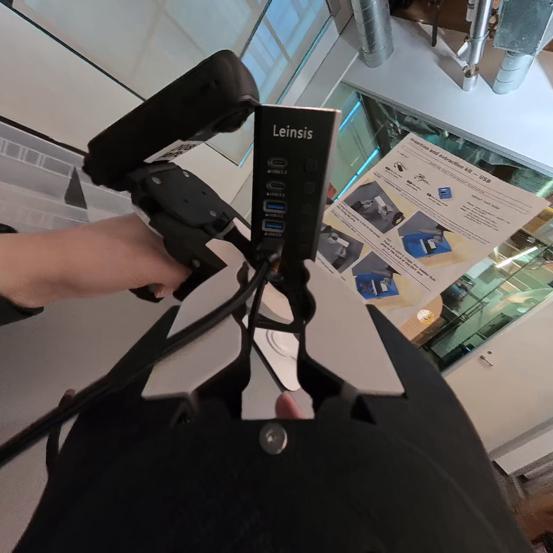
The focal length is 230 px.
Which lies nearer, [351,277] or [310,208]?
[310,208]

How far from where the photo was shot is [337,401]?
60 mm

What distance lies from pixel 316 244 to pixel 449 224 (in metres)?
0.400

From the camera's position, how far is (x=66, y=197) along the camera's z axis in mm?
481

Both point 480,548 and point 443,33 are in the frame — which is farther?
point 443,33

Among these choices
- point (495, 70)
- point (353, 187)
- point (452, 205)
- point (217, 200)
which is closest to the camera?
point (217, 200)

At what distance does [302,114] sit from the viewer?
0.430ft

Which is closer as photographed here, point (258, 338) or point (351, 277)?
point (351, 277)

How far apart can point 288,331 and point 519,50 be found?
9.446 ft

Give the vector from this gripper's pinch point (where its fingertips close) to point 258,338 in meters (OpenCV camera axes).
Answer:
(-0.042, 0.154, 0.407)

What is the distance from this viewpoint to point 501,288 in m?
3.674

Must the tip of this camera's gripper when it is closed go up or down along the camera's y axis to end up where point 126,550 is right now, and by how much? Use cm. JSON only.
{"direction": "down", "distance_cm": 5.1}

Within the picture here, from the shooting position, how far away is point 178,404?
61mm

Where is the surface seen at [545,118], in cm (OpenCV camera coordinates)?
(225.3, -132.4, 194.4)

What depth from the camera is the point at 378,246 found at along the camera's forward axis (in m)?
0.470

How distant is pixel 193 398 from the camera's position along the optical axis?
0.063 m

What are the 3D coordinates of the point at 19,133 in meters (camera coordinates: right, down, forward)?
(-0.441, -0.246, 0.398)

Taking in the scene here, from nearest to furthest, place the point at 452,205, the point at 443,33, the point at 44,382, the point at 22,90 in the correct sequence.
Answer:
the point at 44,382 < the point at 452,205 < the point at 22,90 < the point at 443,33

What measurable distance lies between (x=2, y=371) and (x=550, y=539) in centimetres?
275.6

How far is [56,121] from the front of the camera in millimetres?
2003

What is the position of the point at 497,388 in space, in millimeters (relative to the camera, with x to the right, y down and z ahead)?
(2827, 1433, 2963)

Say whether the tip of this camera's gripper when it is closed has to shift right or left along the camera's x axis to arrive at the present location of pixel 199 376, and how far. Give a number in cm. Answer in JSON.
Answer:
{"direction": "left", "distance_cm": 2.1}

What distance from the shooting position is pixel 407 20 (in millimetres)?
2606

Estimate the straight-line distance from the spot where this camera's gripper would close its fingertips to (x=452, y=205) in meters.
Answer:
0.464

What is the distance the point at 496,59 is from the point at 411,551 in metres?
3.574

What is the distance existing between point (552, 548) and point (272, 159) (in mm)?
2657

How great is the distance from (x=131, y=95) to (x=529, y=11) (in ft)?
10.011
